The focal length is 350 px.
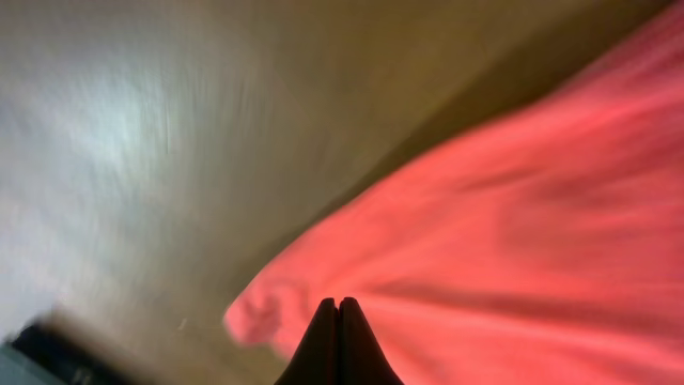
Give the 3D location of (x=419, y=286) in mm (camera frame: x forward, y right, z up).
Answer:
(161, 35, -43)

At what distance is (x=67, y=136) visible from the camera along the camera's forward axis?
16.9 cm

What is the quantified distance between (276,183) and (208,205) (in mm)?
38

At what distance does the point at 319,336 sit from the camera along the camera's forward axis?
0.07 m

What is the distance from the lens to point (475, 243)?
150 millimetres

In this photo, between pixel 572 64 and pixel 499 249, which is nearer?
pixel 572 64

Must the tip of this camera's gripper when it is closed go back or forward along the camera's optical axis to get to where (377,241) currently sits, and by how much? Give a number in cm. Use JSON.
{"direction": "forward", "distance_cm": 6.3}

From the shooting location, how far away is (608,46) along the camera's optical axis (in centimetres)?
11.9

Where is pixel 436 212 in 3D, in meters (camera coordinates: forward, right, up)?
(0.149, 0.040, -0.008)

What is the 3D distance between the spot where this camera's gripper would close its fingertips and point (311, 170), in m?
0.07

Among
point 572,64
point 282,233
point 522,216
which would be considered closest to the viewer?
point 572,64

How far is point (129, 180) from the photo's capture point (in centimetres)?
17.1

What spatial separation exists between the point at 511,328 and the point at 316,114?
0.13m

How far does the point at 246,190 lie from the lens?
16.2 cm

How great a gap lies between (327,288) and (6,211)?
185 millimetres

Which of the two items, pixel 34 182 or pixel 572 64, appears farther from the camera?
pixel 34 182

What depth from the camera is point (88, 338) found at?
0.707 feet

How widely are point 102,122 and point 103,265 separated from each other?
83mm

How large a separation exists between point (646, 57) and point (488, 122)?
5.4 cm

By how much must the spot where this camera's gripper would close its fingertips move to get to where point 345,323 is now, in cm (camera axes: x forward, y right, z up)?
(-1.9, 0.1, 0.5)

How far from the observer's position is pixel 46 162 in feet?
0.58

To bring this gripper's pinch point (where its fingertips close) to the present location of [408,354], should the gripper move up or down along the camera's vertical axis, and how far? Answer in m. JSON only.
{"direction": "down", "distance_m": 0.048}

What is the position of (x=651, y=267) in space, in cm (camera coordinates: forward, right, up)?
(14.0, 12.5, -3.0)

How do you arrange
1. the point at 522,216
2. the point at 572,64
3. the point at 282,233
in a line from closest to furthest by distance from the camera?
the point at 572,64 < the point at 522,216 < the point at 282,233

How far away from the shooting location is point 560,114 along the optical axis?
12.8cm

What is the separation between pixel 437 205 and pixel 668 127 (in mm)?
85
